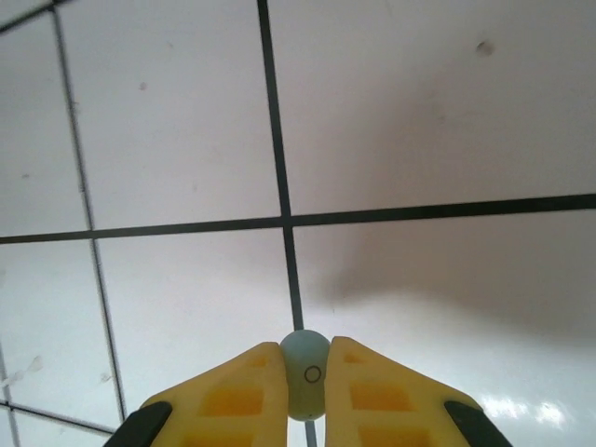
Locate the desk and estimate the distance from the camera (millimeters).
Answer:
(419,112), 103 millimeters

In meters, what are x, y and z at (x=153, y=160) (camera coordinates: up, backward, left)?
(0.027, -0.146, 0.057)

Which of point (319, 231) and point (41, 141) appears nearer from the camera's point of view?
point (319, 231)

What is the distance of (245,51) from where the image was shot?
0.122 meters

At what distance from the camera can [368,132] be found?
11.0 centimetres

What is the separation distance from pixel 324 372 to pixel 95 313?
0.139 m

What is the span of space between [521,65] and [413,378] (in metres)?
0.080

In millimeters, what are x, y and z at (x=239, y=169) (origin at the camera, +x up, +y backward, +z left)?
(21, -130, 20)

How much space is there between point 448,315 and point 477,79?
0.066 metres

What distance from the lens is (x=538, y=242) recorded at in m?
0.095

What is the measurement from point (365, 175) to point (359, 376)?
61mm

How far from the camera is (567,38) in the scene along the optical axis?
87 mm

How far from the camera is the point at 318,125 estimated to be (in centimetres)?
11.6

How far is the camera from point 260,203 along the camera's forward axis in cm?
12.8

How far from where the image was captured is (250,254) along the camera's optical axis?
0.133m

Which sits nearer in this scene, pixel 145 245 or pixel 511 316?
pixel 511 316

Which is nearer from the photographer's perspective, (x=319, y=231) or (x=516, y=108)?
(x=516, y=108)

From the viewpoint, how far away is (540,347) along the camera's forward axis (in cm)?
9.9
